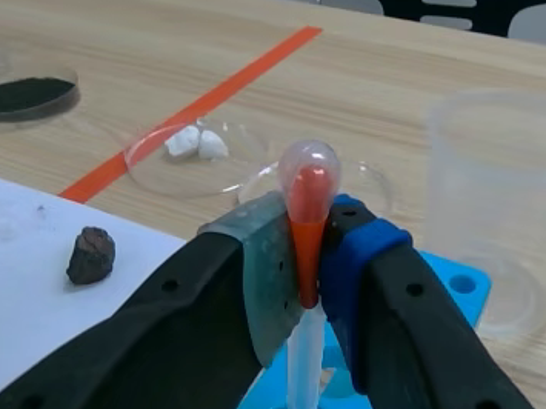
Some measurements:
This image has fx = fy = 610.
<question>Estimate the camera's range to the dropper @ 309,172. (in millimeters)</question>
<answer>The camera is 109 millimeters from the dropper @ 309,172.</answer>
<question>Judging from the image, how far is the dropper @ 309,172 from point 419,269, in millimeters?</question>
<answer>roughly 28 millimeters</answer>
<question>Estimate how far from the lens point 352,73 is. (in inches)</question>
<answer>I'd estimate 19.9 inches.</answer>
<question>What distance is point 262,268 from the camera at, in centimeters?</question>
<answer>Looks like 10.6 centimeters.</answer>
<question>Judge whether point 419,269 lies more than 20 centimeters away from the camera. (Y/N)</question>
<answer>N</answer>
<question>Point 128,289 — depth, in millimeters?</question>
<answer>It's roughly 309 millimeters from the lens.</answer>
